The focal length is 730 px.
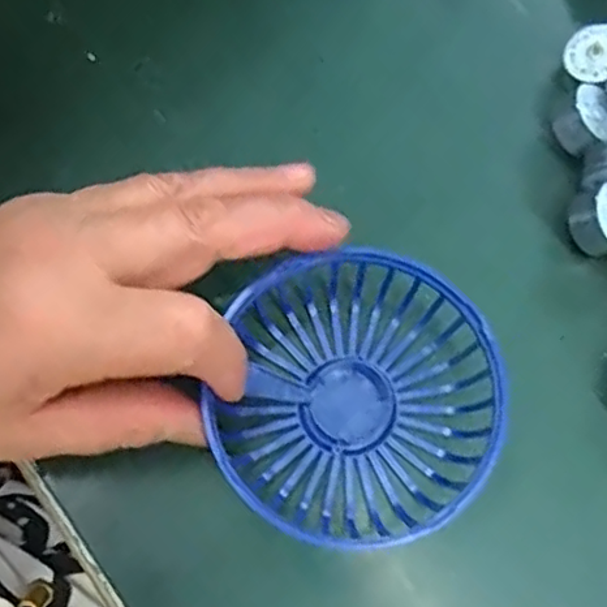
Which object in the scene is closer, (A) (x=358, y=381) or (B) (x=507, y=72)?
(A) (x=358, y=381)

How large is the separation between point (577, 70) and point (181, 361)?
189 millimetres

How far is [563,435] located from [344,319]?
0.287 feet

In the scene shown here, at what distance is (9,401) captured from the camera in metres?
0.20

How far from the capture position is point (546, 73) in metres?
0.29

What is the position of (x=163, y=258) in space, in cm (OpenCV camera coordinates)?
(-3.9, -1.3, 20.5)

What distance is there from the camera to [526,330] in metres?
0.26

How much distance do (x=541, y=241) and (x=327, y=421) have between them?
10.3 cm

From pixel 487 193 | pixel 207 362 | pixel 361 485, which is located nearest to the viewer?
pixel 207 362

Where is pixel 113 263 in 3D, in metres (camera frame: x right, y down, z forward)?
(-0.052, -0.011, 0.198)

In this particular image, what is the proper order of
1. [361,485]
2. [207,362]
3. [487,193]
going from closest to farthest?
1. [207,362]
2. [361,485]
3. [487,193]

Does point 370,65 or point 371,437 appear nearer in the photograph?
point 371,437

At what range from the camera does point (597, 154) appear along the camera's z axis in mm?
262

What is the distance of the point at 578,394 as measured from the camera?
10.16 inches

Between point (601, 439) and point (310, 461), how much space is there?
0.337 ft

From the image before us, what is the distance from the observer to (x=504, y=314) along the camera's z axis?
0.26m

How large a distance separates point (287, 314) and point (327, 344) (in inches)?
0.74

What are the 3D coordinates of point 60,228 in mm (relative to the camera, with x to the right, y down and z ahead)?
(-67, -21, 199)

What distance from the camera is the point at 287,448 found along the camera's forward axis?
24.4 cm

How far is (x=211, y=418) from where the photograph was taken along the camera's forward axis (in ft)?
0.71

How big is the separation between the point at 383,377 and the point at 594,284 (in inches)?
3.36

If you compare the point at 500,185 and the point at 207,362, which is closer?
the point at 207,362

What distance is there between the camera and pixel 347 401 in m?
0.25
